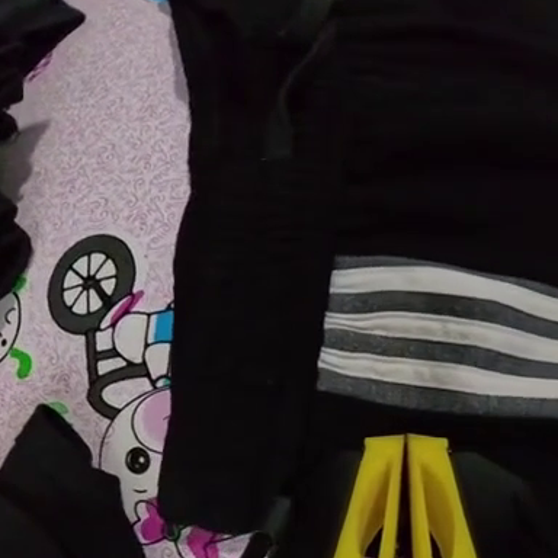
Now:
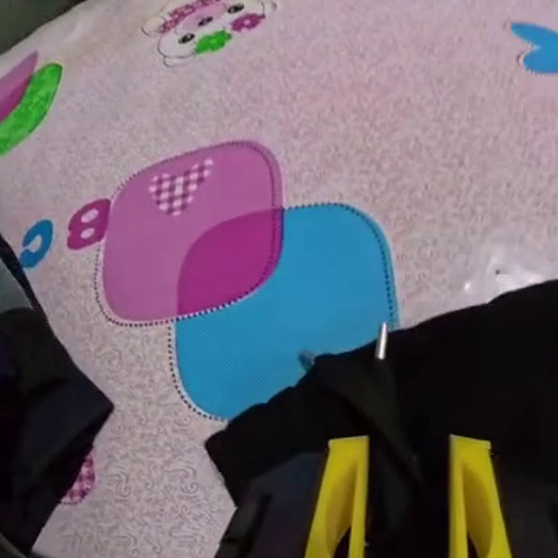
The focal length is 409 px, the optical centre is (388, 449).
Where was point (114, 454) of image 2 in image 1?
[74, 44]
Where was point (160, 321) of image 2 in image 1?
out of view
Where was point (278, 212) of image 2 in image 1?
out of view
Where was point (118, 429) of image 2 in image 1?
[84, 31]
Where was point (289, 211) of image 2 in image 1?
out of view
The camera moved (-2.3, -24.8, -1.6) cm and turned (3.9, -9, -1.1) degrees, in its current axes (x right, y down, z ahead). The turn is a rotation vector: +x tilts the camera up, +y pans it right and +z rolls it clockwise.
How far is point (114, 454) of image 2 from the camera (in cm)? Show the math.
In image 1: (74, 44)
Lens distortion: too large to triangulate
Estimated depth ≈ 18.8 cm
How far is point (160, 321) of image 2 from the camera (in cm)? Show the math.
In image 1: out of view, so can't triangulate
Estimated depth ≈ 18.6 cm
